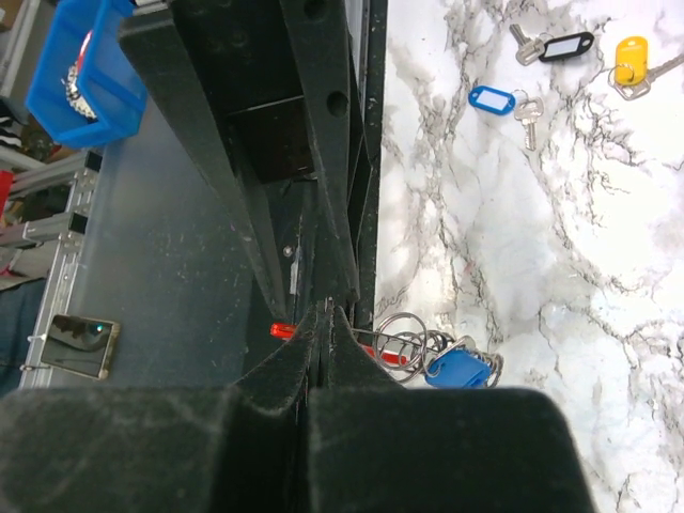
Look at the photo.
Prompt: If the gripper drifted off the blue-tag key located at (460,369) and ended up over the yellow-tag key located at (633,48), which way did it drift, right or left? Return JSON.
Response: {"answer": "right"}

Prompt: If a detector's box slid from the blue-tag key located at (460,369) onto the black-tag key located at (566,47) by mistake, did it slide right or left? Return JSON.
Response: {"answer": "right"}

